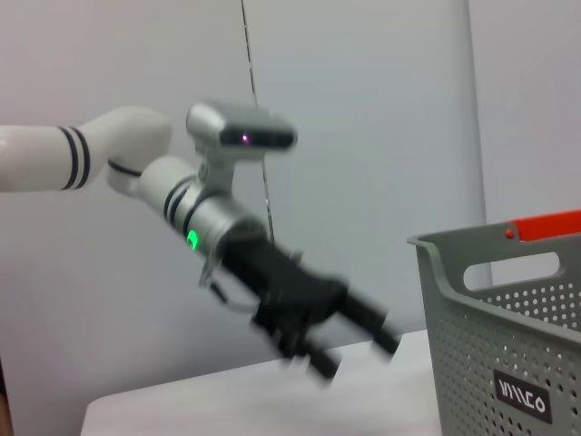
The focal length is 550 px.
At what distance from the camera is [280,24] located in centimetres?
83.9

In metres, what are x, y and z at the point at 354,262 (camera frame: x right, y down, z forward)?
(0.095, 0.071, 0.896)

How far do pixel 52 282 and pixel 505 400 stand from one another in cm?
63.9

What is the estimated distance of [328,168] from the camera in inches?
34.41

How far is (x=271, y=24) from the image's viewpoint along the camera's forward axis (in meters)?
0.836

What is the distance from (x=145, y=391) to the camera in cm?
74.6

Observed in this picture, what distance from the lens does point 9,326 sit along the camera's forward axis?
78.6 centimetres

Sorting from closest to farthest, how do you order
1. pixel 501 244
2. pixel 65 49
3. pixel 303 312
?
pixel 303 312 → pixel 501 244 → pixel 65 49

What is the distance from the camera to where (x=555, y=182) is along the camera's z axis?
0.758 metres

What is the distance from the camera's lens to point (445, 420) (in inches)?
19.78

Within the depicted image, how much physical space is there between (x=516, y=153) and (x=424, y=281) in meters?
0.417

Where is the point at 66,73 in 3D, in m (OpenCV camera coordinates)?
(-0.325, -0.207, 0.785)

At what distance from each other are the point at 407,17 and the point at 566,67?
26.5 cm

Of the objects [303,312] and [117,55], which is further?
[117,55]

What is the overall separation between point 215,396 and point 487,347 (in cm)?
40.0

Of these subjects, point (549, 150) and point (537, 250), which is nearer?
point (537, 250)

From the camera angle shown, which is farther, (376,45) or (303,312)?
(376,45)

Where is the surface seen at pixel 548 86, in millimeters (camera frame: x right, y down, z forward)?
(338, -178, 744)

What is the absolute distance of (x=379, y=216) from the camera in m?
0.897

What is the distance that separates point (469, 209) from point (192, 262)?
46.5cm

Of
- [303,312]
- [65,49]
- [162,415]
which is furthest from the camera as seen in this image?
[65,49]

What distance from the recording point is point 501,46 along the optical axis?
811 millimetres

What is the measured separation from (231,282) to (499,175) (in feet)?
1.469
